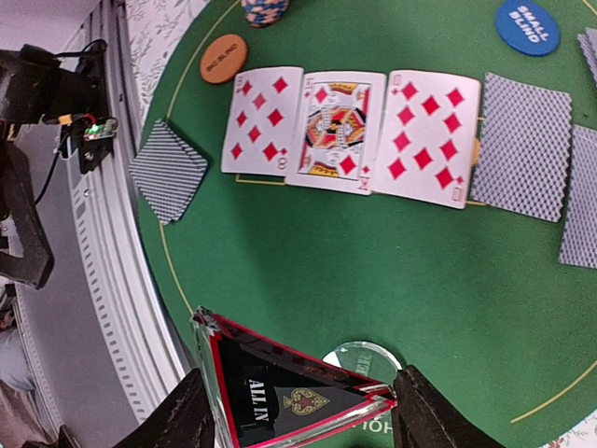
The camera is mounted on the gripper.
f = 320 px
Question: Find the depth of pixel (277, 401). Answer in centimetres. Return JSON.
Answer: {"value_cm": 8.6}

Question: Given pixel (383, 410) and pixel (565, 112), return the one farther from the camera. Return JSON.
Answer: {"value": "pixel (565, 112)"}

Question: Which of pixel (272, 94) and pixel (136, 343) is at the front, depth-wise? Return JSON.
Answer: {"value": "pixel (272, 94)"}

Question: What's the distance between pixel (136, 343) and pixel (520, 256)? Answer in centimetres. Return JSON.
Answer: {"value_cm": 35.5}

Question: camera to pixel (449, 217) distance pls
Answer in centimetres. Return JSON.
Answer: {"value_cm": 18.0}

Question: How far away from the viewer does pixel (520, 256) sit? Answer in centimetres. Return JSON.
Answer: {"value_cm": 16.1}

